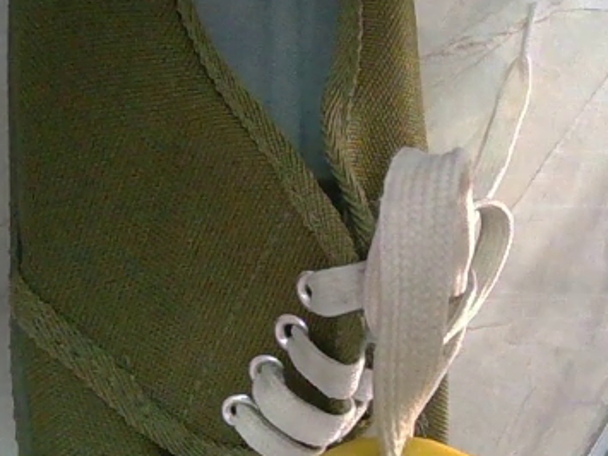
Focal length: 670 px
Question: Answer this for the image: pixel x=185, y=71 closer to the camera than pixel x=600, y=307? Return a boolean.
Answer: true

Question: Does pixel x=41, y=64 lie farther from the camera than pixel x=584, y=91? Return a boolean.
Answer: false

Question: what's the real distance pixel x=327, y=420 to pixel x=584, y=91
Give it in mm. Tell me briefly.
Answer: Close to 161 millimeters.

